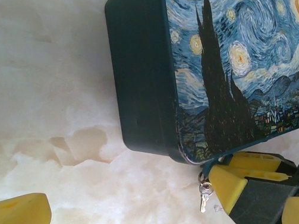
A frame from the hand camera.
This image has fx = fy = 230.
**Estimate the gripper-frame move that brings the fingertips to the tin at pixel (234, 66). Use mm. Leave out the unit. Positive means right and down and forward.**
(+44, -37, +85)

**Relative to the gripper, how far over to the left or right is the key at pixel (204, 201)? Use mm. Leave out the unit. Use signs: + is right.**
+38

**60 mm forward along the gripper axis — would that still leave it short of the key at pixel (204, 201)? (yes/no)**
yes

